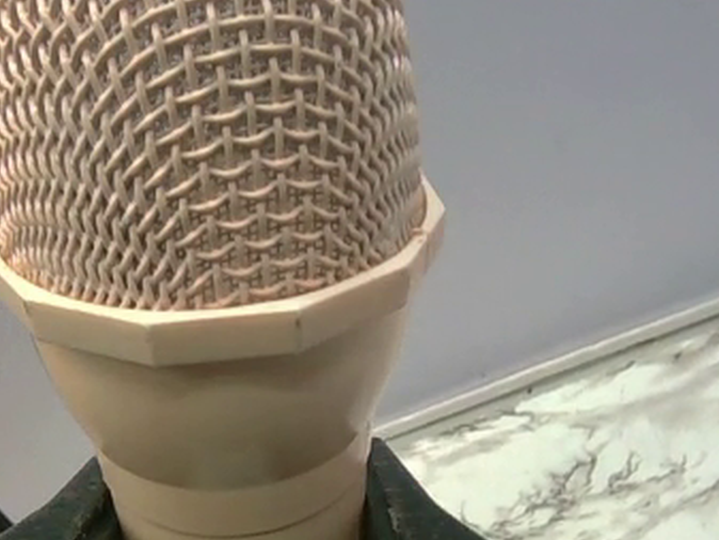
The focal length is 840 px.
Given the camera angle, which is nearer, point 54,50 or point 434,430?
point 54,50

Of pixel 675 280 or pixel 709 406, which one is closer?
pixel 709 406

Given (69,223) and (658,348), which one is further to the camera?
(658,348)

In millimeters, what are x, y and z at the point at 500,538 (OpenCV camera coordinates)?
(91, 173, 533)

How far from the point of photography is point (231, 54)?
0.078m

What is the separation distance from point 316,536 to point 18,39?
0.219 feet

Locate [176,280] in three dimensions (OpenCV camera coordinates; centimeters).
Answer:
(-1.8, 0.1, 8.1)

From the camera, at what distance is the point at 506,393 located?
0.639m

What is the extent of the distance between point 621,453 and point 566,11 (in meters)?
0.280

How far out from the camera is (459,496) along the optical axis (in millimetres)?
573

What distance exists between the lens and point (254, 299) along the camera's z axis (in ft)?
0.272

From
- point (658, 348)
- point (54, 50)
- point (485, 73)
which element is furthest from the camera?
point (658, 348)

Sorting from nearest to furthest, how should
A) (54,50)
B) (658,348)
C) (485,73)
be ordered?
(54,50) < (485,73) < (658,348)

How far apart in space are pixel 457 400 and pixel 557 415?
0.080 metres

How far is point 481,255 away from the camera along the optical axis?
606 millimetres

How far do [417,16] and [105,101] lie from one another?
1.507 feet

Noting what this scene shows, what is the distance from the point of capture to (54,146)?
81 millimetres

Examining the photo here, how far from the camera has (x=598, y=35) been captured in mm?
537

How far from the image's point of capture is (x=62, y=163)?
0.081 metres

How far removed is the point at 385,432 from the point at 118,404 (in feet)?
1.893

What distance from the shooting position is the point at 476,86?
54.2 centimetres

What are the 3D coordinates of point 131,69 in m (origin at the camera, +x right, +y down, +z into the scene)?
(-0.021, -0.018, 0.077)
